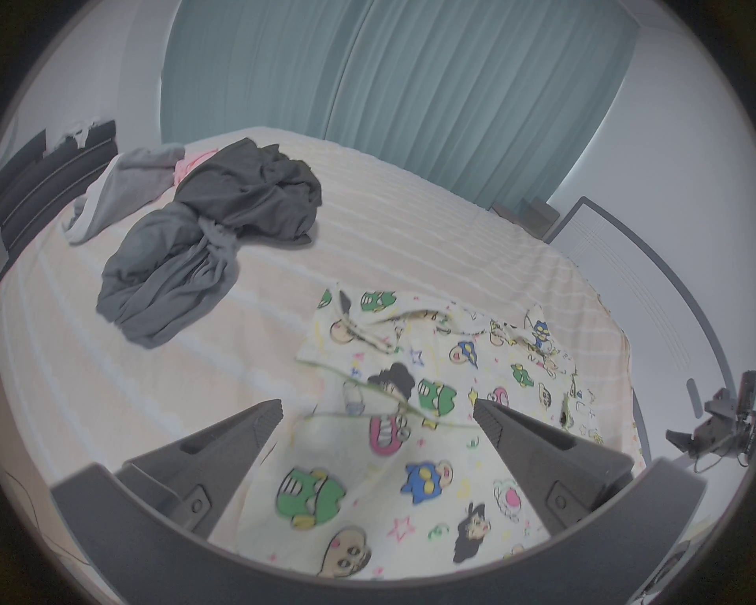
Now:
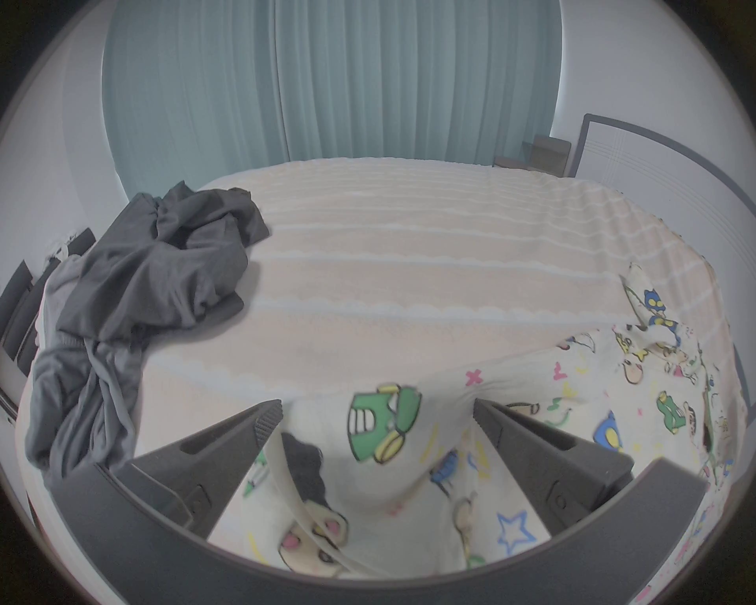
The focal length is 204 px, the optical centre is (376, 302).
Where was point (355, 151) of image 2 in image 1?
[382, 153]
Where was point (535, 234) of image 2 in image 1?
[479, 265]
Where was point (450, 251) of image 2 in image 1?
[421, 255]
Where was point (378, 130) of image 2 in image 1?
[408, 144]
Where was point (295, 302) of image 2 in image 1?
[340, 249]
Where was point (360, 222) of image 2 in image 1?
[377, 220]
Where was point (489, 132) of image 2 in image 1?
[497, 181]
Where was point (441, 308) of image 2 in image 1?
[407, 276]
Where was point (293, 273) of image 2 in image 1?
[338, 235]
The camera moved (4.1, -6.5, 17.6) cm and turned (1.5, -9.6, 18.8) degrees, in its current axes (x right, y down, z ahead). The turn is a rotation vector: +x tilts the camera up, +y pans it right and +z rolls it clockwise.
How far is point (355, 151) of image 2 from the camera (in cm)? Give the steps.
Match in image 1: (382, 153)
Lens distortion: too large to triangulate
Depth by eye ≈ 104.8 cm
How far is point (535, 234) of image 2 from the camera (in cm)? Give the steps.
Match in image 1: (479, 265)
Lens distortion: too large to triangulate
Depth by eye ≈ 26.9 cm
